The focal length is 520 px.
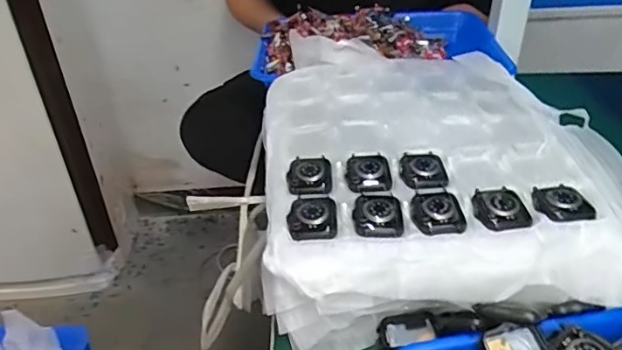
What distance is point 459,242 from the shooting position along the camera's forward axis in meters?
0.38

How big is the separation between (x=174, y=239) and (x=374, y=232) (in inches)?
51.54

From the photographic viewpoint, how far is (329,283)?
374mm

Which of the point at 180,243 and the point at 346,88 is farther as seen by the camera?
the point at 180,243

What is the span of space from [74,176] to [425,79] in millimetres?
1062

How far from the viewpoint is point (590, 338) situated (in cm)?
34.3

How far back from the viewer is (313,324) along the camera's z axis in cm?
38.5

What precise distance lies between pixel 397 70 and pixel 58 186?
1069 millimetres

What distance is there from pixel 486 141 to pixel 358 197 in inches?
5.61

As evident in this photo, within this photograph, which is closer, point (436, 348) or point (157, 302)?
point (436, 348)

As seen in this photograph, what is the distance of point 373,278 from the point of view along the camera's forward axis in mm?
366

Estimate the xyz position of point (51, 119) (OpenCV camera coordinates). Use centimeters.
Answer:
(-63.8, -13.6, 127.1)

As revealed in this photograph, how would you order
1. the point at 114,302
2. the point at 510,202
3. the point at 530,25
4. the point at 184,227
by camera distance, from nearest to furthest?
the point at 510,202 < the point at 530,25 < the point at 114,302 < the point at 184,227

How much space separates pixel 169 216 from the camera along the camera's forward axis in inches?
64.51

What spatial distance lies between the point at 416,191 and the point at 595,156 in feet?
0.52

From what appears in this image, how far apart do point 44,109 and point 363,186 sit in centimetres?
108.3

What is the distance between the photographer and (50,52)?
3.927 feet

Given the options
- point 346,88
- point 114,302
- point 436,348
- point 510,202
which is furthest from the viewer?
point 114,302

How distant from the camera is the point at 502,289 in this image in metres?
0.36

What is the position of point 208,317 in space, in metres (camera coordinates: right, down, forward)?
(-0.146, 0.202, 0.738)

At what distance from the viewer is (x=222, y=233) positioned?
1.64 m

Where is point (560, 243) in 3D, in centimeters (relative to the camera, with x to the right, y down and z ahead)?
(17.8, 4.9, 37.1)

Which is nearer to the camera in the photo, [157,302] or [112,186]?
[157,302]
